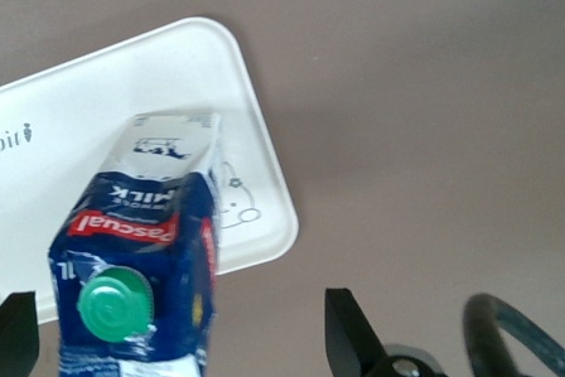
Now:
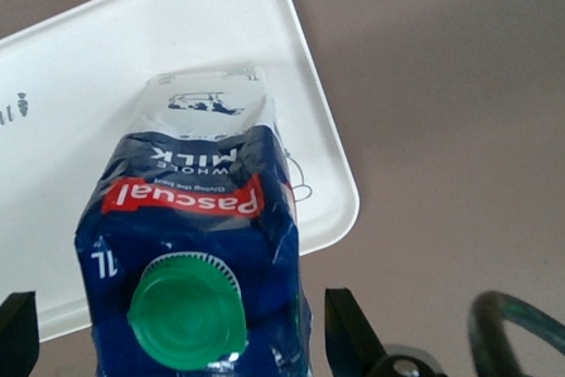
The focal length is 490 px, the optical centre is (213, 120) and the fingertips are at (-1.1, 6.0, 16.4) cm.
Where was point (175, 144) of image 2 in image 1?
[132, 183]
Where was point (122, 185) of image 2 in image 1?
[84, 216]
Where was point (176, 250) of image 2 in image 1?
[112, 264]
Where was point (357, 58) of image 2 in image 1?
[297, 109]
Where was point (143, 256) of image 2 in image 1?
[91, 267]
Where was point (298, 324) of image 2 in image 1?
[192, 318]
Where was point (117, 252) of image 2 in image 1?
[75, 263]
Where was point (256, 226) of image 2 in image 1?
[167, 251]
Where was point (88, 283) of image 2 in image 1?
[57, 281]
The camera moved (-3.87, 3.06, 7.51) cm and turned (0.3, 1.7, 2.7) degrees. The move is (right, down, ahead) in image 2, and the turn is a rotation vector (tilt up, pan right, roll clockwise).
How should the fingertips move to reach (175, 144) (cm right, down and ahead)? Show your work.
Match in image 1: (132, 183)
Lens distortion: small
Corrected for the turn = (132, 183) rotated by (-0.3, -1.7, -2.7) degrees = (120, 190)
Parallax in x = 120 - 175 = -55 px
Pixels from centre = 120 - 213 = -93 px
Depth = (focal length * move right - pixels from centre * move ahead) / parallax = (490 * (-3.87) - (-93) * 7.51) / (-55) = (-1896.3 - (-698.43)) / (-55) = -1197.87 / (-55) = 21.8 cm
Right of the camera = (x - centre x) * depth / focal length = (175 - 213) * 21.8 / 490 = -1.7 cm
Down from the camera = (y - centre y) * depth / focal length = (144 - 120) * 21.8 / 490 = 1.1 cm
From the fingertips = (right, down, depth) - fingertips = (-1.7, 1.1, 21.8) - (-1.1, 6.0, 16.4) = (-0.6, -4.9, 5.4) cm
Between the fingers? no
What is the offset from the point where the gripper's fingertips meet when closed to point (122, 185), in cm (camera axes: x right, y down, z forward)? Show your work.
Match in image 1: (84, 216)
Lens distortion: small
Corrected for the turn = (84, 216) rotated by (-0.3, -1.7, -2.7) degrees = (73, 226)
Parallax in x = 73 - 122 = -49 px
Pixels from centre = 73 - 213 = -140 px
Depth = (focal length * move right - pixels from centre * move ahead) / parallax = (490 * (-3.87) - (-140) * 7.51) / (-49) = (-1896.3 - (-1051.4)) / (-49) = -844.9 / (-49) = 17.2 cm
Right of the camera = (x - centre x) * depth / focal length = (122 - 213) * 17.2 / 490 = -3.2 cm
Down from the camera = (y - centre y) * depth / focal length = (185 - 120) * 17.2 / 490 = 2.3 cm
From the fingertips = (right, down, depth) - fingertips = (-3.2, 2.3, 17.2) - (-1.1, 6.0, 16.4) = (-2.1, -3.7, 0.8) cm
Between the fingers? no
